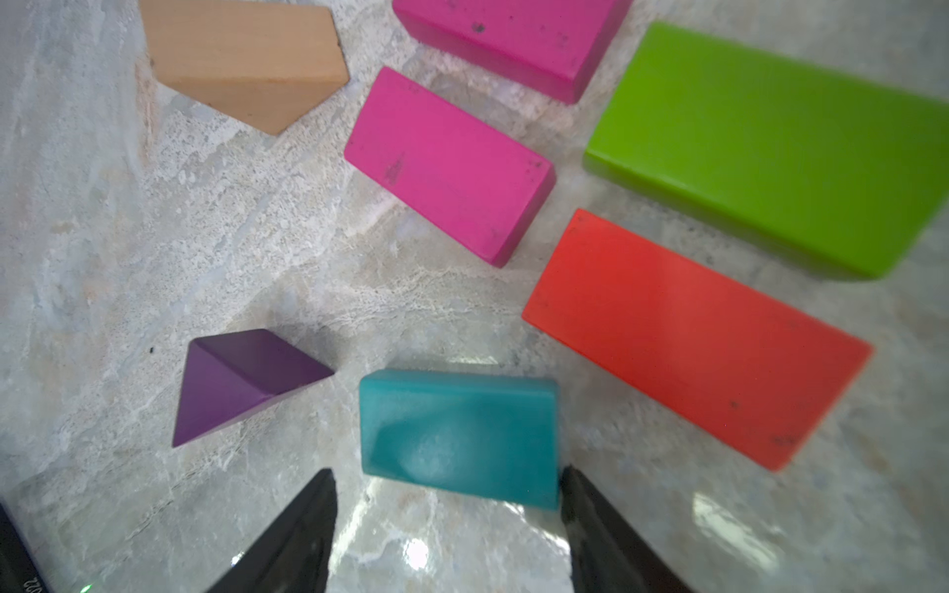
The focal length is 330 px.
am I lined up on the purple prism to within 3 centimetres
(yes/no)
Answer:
No.
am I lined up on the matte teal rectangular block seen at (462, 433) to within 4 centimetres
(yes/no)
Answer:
Yes.
